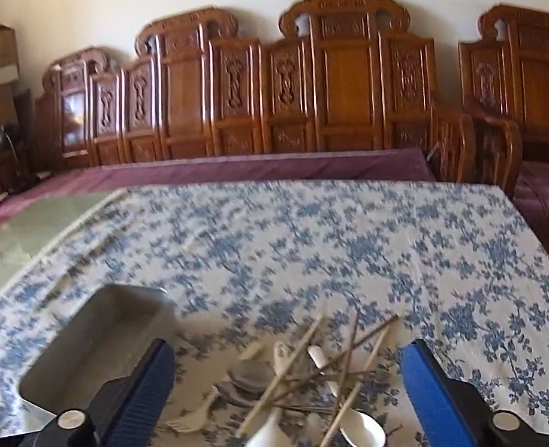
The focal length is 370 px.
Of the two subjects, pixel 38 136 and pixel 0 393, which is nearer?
pixel 0 393

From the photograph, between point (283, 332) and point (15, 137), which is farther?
point (15, 137)

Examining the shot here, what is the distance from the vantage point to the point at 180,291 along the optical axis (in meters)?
0.518

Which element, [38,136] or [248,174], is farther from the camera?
[38,136]

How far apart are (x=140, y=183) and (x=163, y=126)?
360mm

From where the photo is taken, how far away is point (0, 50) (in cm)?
159.4

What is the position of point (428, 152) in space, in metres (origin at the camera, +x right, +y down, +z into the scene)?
(0.576, -0.274, 1.288)

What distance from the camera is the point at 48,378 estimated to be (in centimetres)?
34.5

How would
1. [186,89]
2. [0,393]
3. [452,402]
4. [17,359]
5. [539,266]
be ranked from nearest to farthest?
[452,402] → [0,393] → [17,359] → [539,266] → [186,89]

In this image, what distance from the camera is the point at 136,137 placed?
5.413 ft

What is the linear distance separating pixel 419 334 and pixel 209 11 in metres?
1.523

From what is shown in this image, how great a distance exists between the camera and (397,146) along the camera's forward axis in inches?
53.43

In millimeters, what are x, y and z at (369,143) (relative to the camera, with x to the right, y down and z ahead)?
(365, -313, 1382)

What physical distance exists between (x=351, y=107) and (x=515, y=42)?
2.442 feet

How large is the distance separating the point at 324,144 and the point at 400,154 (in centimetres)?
30.4

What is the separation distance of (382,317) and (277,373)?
14.8cm

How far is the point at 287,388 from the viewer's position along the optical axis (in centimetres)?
34.4

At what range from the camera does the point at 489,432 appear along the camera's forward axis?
2.49 inches

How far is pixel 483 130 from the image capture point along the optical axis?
90.8 centimetres

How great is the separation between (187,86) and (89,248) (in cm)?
107.8

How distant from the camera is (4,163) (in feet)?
5.232

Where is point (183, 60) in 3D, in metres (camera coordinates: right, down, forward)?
(-0.408, -0.730, 1.501)

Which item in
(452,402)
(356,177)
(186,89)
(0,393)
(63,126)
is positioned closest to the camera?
(452,402)
